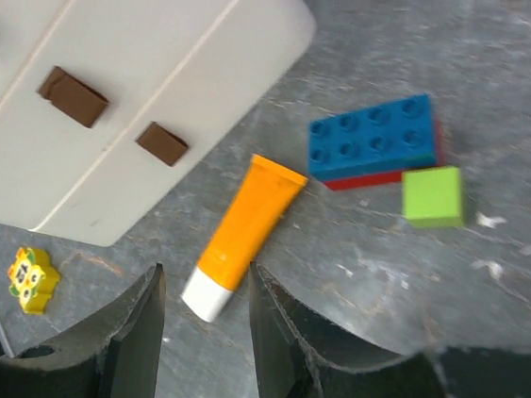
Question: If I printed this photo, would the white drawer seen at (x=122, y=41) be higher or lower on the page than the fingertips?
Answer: Higher

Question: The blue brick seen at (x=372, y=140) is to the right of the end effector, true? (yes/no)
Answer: Yes

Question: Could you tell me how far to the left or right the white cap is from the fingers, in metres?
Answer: left: 0.002

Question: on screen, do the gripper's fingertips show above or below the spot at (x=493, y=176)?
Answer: Below

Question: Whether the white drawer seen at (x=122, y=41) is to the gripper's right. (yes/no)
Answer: No

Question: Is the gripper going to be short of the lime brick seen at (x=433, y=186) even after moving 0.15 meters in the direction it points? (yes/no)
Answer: No

